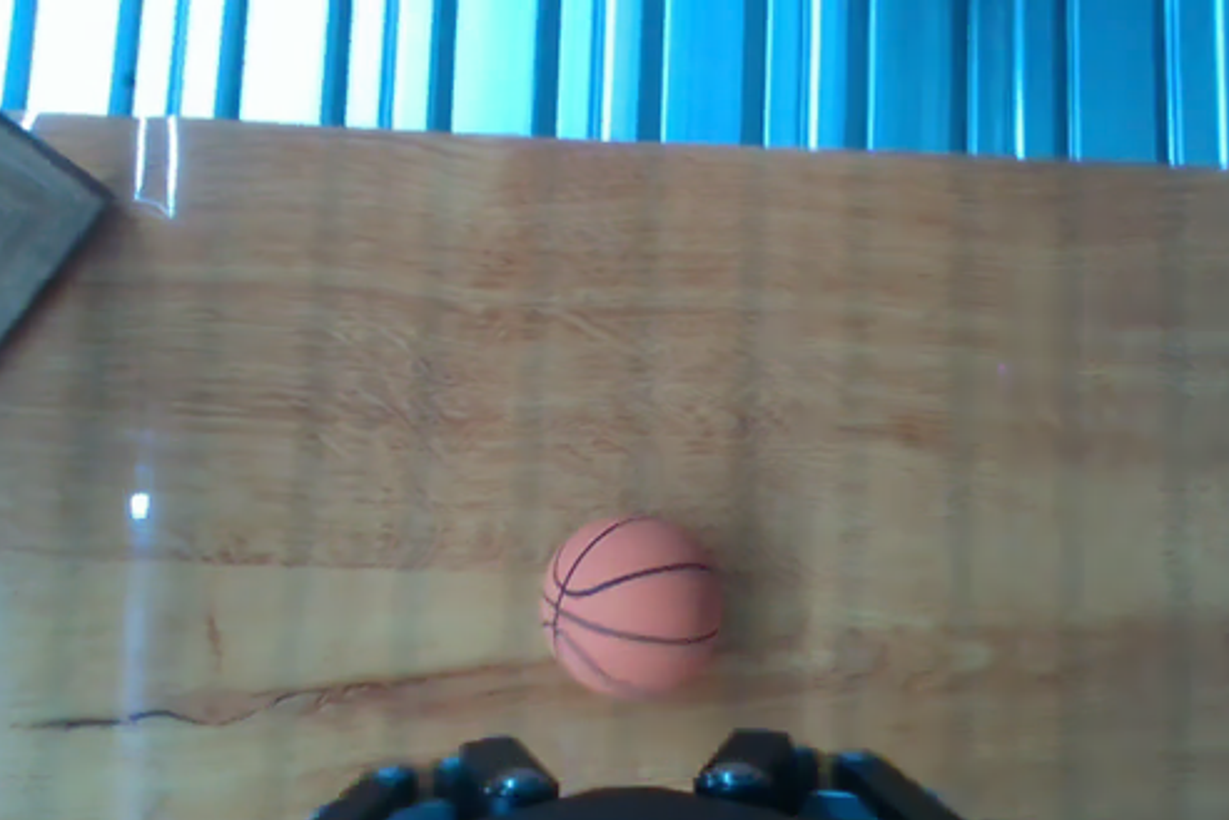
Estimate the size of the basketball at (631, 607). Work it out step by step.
True span ≈ 5.6 cm
Endpoints: (631, 517), (631, 696)
Apparent span = 696 - 517 = 179 px
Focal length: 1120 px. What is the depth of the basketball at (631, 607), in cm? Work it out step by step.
Distance from the camera = focal length * true span / apparent span = 1120 * 5.6 / 179 = 35.0 cm
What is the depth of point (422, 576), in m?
0.404
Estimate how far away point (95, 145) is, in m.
0.422
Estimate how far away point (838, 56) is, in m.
0.439
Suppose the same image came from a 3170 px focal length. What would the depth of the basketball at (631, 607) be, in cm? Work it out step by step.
Distance from the camera = focal length * true span / apparent span = 3170 * 5.6 / 179 = 99.2 cm
